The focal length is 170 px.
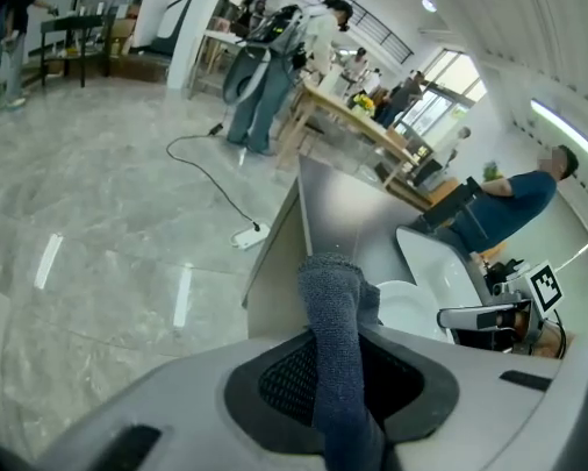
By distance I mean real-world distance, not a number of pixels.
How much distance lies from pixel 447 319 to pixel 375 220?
7.47 inches

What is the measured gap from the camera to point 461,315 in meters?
0.142

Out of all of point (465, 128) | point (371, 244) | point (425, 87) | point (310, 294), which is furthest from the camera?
point (425, 87)

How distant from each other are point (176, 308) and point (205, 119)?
181.5 centimetres

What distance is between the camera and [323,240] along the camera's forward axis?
199 millimetres

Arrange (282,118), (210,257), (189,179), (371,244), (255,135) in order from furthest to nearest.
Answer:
(282,118) > (255,135) > (189,179) > (210,257) > (371,244)

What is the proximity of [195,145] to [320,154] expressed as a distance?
1.563 meters

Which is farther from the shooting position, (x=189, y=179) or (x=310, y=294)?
(x=189, y=179)

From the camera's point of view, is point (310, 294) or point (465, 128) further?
point (465, 128)

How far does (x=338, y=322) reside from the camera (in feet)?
0.246

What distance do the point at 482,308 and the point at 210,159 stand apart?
1640 mm

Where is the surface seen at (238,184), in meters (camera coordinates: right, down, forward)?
(-0.415, -0.375, 1.290)

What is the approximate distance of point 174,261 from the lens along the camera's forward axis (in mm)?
827

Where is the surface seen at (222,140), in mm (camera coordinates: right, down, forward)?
(-689, -874, 1524)

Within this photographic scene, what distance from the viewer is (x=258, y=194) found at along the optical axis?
1.305 m

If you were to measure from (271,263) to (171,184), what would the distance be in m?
1.085

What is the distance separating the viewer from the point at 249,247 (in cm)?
102.3

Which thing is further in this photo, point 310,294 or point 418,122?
point 418,122

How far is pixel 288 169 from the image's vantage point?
1657mm

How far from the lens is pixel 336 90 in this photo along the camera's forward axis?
253.6cm

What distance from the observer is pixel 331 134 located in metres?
2.476

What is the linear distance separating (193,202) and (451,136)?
5.606m

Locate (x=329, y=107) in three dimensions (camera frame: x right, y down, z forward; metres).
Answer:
(0.232, -0.983, 1.156)
